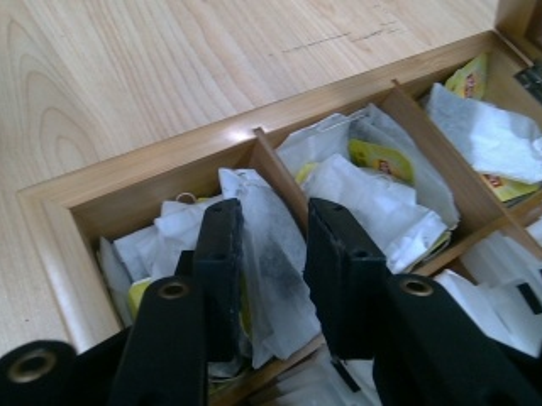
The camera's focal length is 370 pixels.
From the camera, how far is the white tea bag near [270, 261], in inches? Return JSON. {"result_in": 3.9}
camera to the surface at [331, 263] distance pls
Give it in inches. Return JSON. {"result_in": 3.1}
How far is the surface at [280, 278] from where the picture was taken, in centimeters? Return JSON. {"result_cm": 9.7}
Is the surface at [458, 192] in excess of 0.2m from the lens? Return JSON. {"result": false}
